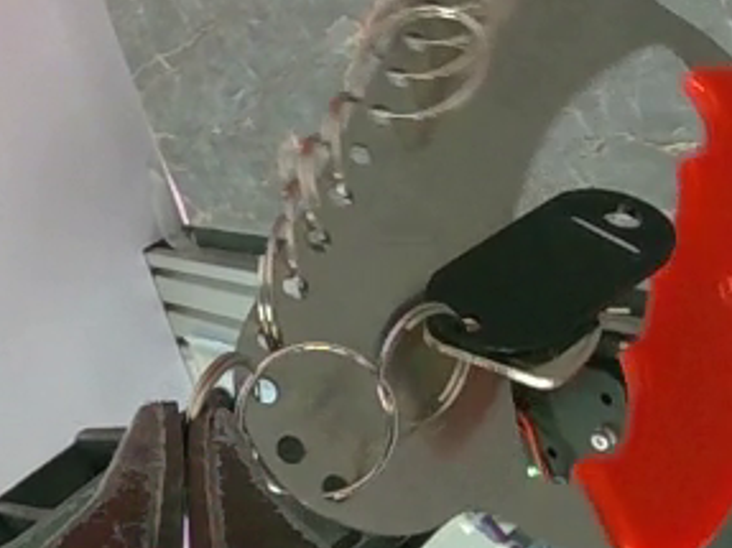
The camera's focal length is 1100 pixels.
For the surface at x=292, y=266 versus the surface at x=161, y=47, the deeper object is the surface at x=161, y=47.
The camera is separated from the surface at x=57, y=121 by 740 mm.
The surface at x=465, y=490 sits 172 mm from the camera.
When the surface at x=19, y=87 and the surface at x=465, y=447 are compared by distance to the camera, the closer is the surface at x=465, y=447.
